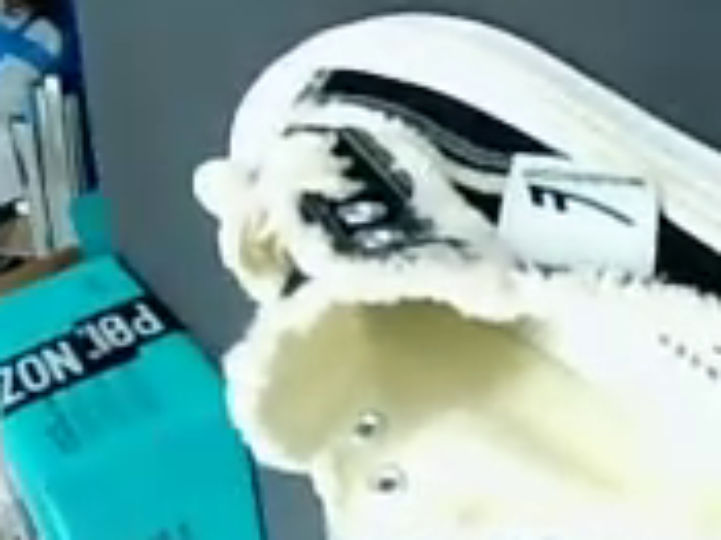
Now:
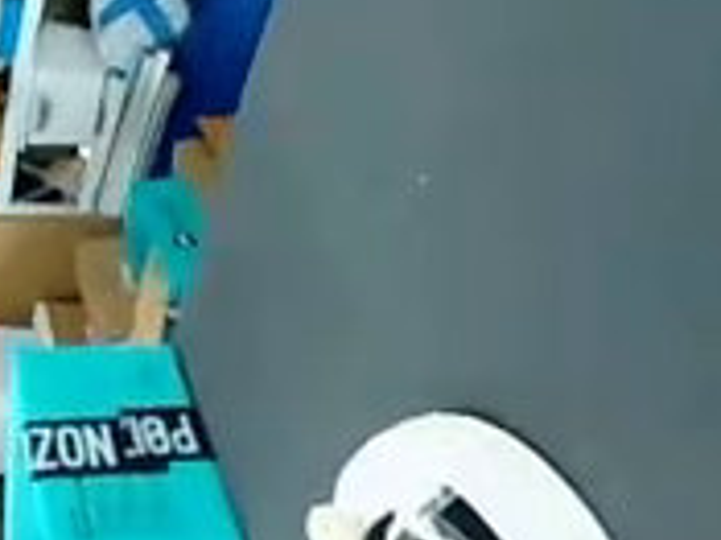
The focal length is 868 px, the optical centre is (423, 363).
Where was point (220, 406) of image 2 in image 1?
[167, 275]
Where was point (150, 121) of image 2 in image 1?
[67, 147]
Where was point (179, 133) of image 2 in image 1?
[99, 148]
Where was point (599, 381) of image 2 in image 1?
out of view
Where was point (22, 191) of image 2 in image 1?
out of view
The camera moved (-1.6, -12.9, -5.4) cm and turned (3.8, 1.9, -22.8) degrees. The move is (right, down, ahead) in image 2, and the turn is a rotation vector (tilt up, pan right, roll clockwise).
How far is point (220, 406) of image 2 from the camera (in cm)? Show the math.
Same point in image 1: (167, 275)
Lens distortion: too large to triangulate
Depth: about 65.4 cm
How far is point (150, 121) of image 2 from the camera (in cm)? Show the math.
Same point in image 1: (67, 147)
Lens distortion: too large to triangulate
Depth: about 235.7 cm
